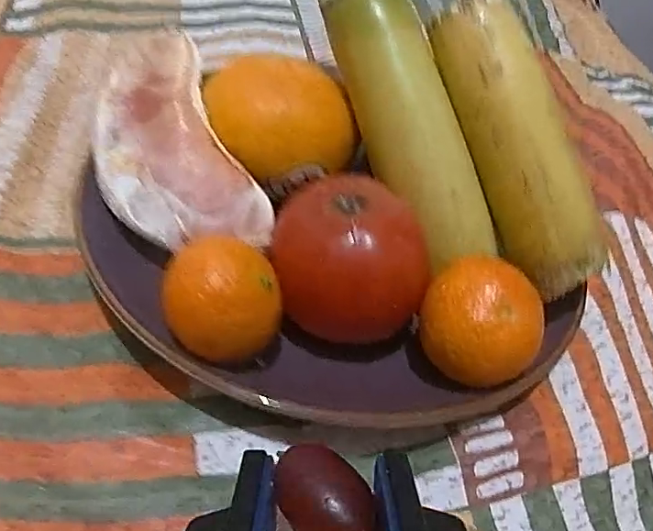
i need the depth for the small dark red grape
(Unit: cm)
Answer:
11.0 centimetres
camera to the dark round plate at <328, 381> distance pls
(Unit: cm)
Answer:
15.7 centimetres
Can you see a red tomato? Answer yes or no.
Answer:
yes
